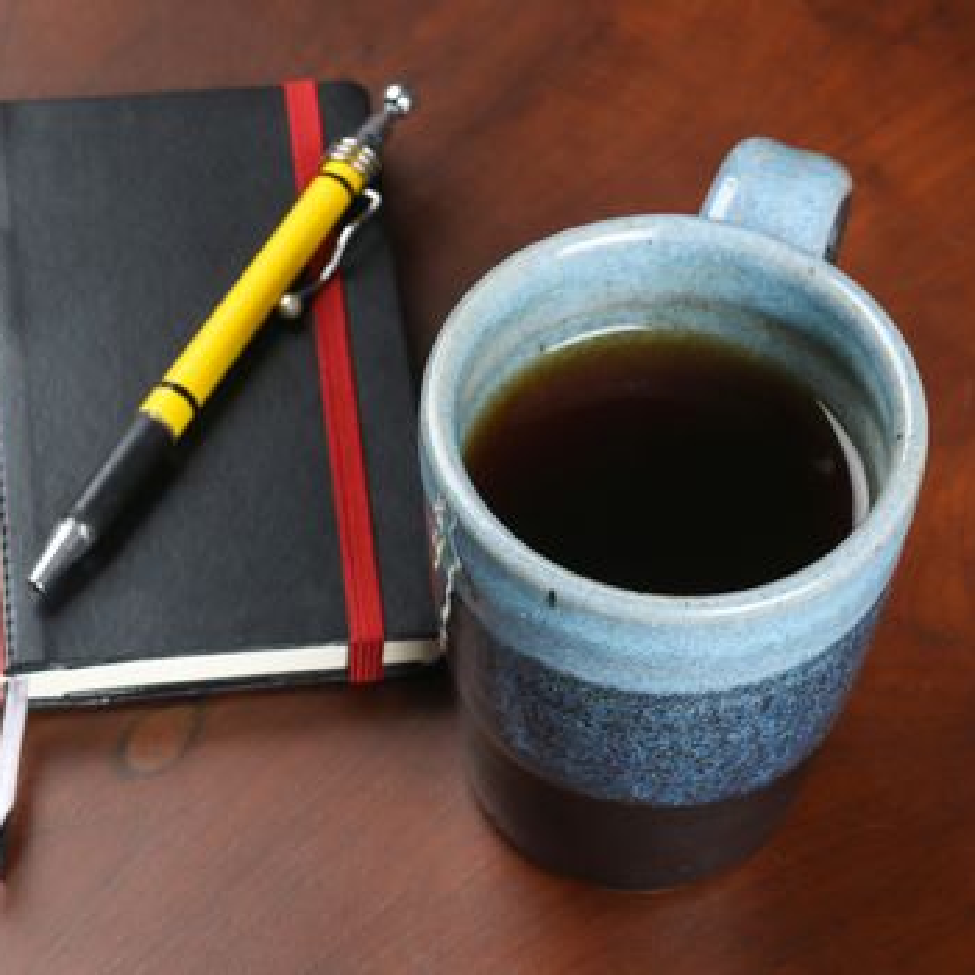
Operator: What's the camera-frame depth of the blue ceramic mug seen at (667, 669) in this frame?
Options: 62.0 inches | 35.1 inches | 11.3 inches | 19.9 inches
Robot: 19.9 inches
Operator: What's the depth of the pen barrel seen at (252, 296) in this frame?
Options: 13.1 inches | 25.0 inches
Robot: 25.0 inches
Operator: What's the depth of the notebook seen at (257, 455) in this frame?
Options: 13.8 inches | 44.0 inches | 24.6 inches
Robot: 24.6 inches
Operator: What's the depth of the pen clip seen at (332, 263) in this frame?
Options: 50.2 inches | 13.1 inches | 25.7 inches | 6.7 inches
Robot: 25.7 inches
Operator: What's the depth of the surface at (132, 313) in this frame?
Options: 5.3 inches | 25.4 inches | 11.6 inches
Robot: 25.4 inches
